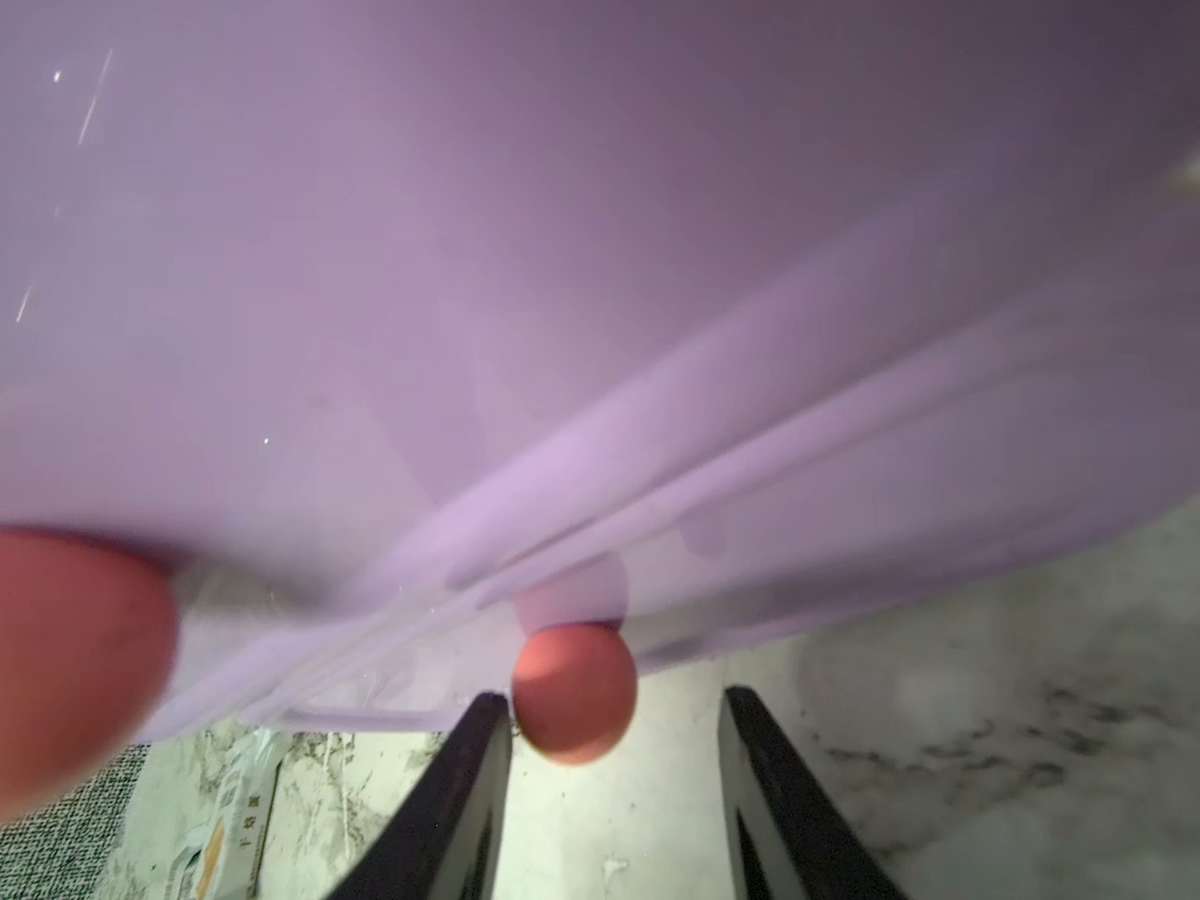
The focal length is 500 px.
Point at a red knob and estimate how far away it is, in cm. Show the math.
Pixel: (572, 688)
Endpoints: (514, 707), (637, 681)
Span in pixels = √((637 - 514)² + (707 - 681)²) = 126 px
Physical span ≈ 2.2 cm
Depth = focal length · physical span / span in pixels = 500 · 2.2 / 126 = 8.7 cm
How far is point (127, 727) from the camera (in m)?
0.056
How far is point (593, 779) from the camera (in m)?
0.134
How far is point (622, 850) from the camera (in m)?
0.122
